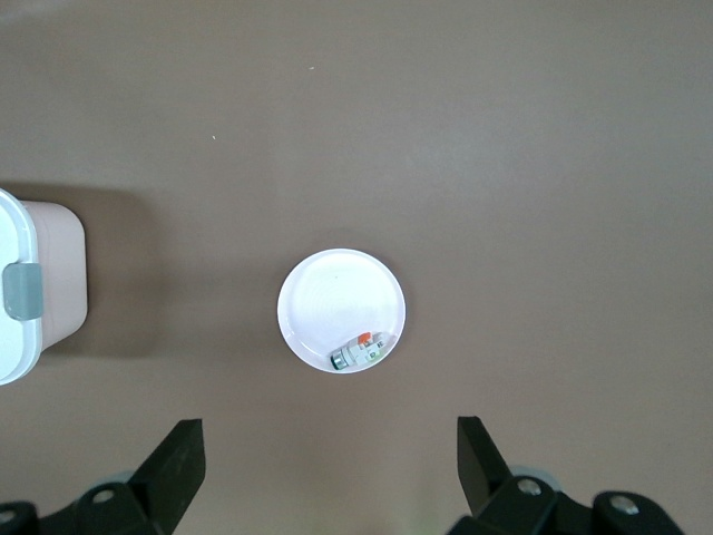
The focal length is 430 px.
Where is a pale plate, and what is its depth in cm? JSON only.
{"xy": [334, 297], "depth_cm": 62.9}
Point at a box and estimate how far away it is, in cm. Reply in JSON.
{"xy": [33, 290], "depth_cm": 49.0}
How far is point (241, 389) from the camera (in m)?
0.658
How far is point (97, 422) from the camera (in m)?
0.672
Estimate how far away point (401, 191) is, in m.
0.609
